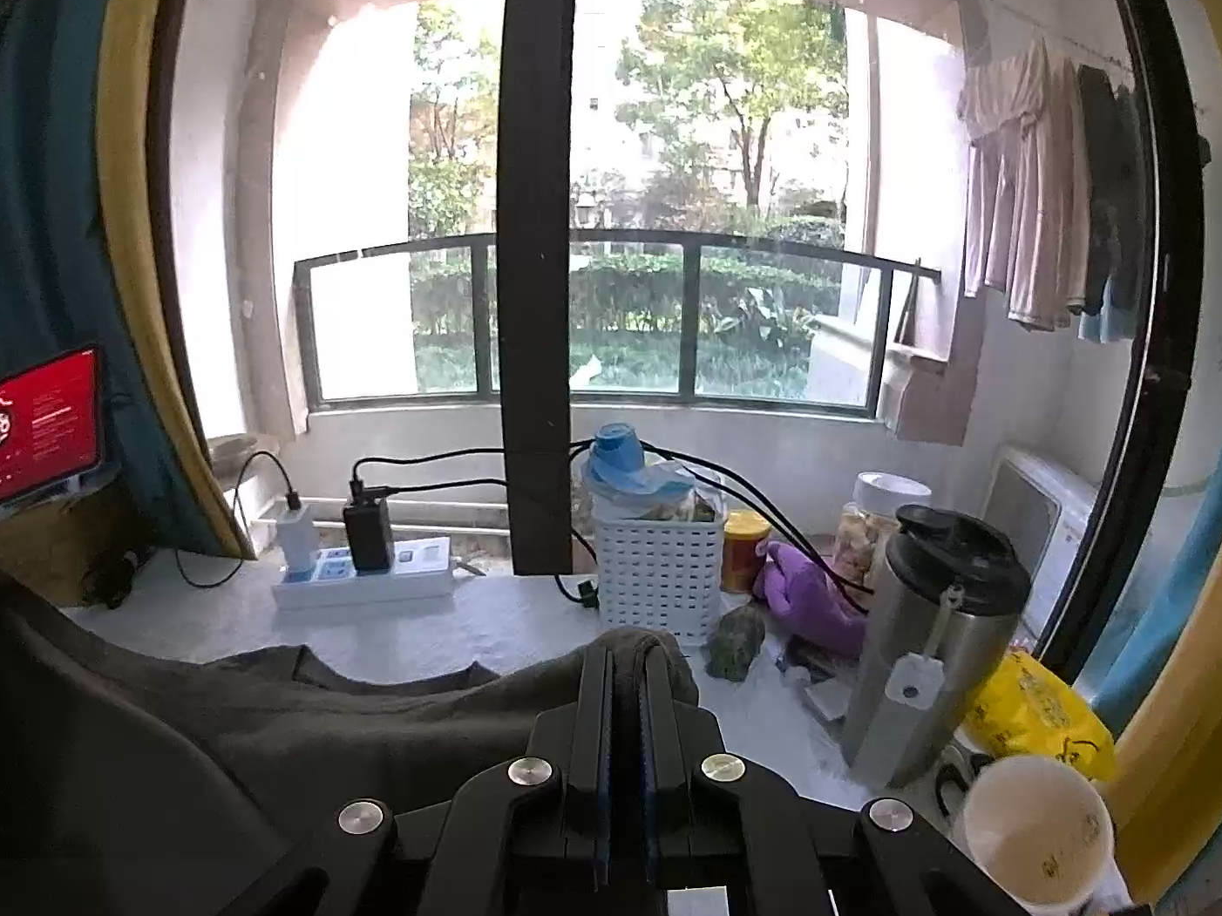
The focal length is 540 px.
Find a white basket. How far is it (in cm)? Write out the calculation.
Location: (657, 570)
Endpoints: (599, 578), (719, 578)
Apparent size = 719 - 599 = 120 px
True size ≈ 9.0 cm
Distance from the camera = focal length · true size / apparent size = 540 · 9.0 / 120 = 40.5 cm
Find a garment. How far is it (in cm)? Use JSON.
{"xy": [1020, 263], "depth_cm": 86.3}
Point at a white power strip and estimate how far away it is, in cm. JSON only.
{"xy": [419, 566], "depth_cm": 48.4}
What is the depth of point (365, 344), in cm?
185.5
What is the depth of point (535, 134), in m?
0.370
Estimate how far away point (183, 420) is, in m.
0.412
